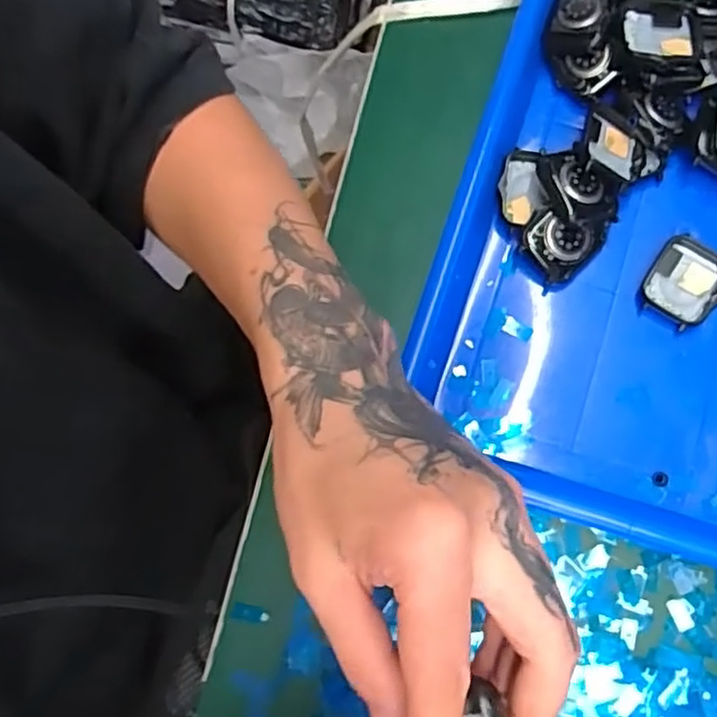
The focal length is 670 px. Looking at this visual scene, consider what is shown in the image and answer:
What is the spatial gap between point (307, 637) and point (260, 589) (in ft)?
0.11

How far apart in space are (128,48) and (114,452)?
7.33 inches

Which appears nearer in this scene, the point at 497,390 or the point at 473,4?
the point at 497,390

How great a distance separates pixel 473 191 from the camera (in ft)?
1.17

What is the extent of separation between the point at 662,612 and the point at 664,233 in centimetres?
19.7

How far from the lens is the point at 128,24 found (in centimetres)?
31.6

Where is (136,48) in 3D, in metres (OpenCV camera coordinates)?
(-0.092, -0.134, 0.315)

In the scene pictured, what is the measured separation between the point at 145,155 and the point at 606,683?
0.33 m

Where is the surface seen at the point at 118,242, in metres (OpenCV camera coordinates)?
(-0.104, -0.052, 0.329)

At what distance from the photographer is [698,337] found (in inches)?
13.11

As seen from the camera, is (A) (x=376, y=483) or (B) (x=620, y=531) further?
(B) (x=620, y=531)

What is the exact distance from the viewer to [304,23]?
40.43 inches

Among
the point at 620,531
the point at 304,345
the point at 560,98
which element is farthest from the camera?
the point at 560,98

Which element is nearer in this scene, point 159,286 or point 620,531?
point 620,531

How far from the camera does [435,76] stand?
407 mm

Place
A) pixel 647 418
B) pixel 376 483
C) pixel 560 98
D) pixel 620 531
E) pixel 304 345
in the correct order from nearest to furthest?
pixel 376 483 < pixel 304 345 < pixel 620 531 < pixel 647 418 < pixel 560 98

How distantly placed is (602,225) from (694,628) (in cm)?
20.9

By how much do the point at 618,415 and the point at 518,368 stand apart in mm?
57

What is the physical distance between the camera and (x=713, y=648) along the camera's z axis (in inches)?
11.80

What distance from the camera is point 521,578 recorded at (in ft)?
0.63

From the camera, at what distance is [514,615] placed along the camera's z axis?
7.58 inches

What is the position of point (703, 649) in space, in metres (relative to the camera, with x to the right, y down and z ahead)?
(0.168, 0.142, 0.300)

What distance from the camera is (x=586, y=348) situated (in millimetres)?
342
